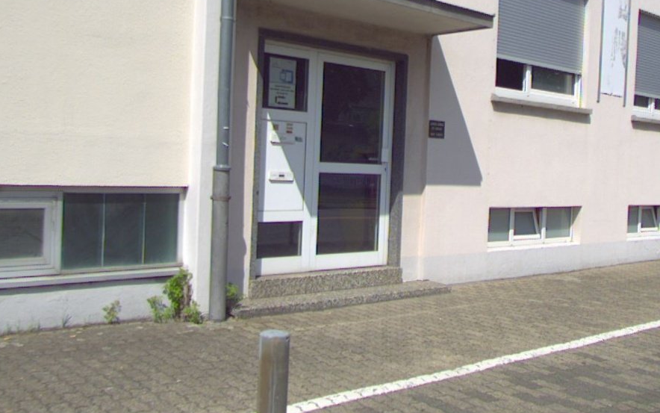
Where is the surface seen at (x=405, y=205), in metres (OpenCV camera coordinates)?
(0.79, -0.02, 7.72)

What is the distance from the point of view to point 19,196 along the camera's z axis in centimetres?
522

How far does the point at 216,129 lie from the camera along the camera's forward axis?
596 centimetres

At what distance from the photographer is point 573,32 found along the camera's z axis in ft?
31.2

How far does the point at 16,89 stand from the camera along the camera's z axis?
16.8 ft

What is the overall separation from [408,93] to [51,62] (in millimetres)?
3582

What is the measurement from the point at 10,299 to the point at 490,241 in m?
5.49

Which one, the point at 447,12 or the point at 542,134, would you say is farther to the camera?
the point at 542,134

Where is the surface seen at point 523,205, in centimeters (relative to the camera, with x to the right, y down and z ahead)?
(241, -2, 919)

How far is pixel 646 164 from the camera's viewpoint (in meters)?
10.8

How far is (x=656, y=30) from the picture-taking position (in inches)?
429

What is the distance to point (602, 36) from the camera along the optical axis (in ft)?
32.3

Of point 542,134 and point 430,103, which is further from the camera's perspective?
point 542,134

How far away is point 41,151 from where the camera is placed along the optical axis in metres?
5.26

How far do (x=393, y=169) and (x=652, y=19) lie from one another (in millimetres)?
5658

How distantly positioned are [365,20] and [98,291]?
3509 mm

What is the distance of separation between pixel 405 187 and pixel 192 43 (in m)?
2.78

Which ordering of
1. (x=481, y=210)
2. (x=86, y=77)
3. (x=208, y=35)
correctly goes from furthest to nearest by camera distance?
(x=481, y=210), (x=208, y=35), (x=86, y=77)

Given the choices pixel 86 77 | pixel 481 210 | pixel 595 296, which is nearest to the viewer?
pixel 86 77

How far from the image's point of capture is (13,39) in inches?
200

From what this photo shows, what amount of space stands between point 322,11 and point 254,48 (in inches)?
33.7

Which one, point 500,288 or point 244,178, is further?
point 500,288

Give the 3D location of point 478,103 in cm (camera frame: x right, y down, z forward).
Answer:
(167, -112, 826)
